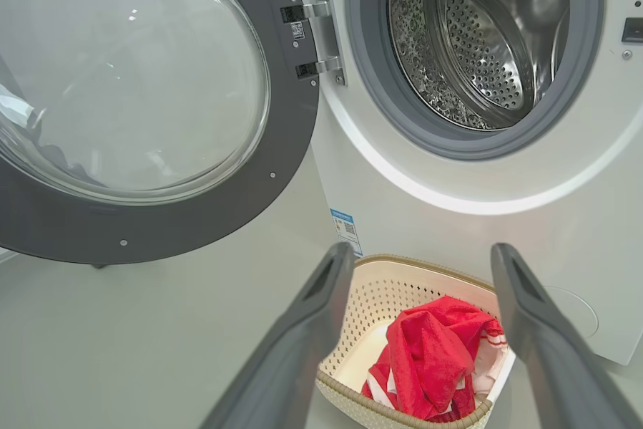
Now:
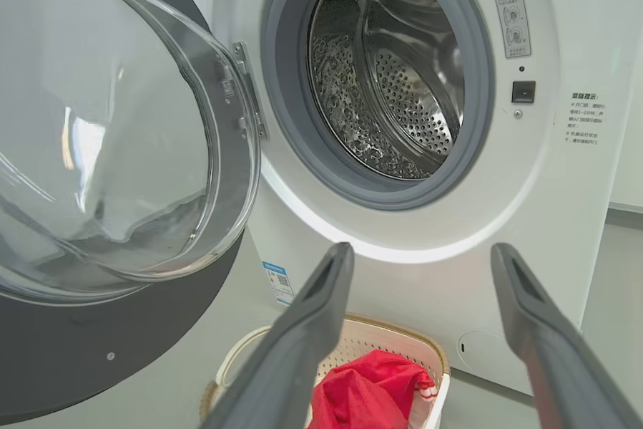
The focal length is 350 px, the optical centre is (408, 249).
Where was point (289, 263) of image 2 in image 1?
[356, 211]
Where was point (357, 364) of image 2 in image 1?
[429, 307]
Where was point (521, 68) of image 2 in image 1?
[637, 3]
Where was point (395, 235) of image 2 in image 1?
[470, 186]
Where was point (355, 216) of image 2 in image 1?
[426, 165]
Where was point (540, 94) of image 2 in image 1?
out of view
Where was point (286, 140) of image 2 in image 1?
[364, 85]
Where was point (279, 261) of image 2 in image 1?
[346, 208]
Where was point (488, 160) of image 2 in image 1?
[584, 105]
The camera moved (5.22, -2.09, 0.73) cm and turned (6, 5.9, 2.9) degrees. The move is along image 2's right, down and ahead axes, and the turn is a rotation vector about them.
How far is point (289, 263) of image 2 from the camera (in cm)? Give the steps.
Same point in image 1: (356, 211)
Lens distortion: small
With the camera's turn undone = (356, 211) rotated by (-6, -5.9, -2.9) degrees = (318, 251)
Disparity in x = 318 - 289 = 29 px
Pixels from centre = 318 - 408 = -90 px
Depth = (focal length * move right - pixels from centre * move ahead) / disparity = (350 * 5.22 - (-90) * 0.73) / 29 = (1827 - (-65.7)) / 29 = 1892.7 / 29 = 65.3 cm
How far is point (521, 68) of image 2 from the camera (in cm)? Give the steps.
Same point in image 1: (637, 3)
Lens distortion: too large to triangulate
Estimated depth ~ 33.5 cm
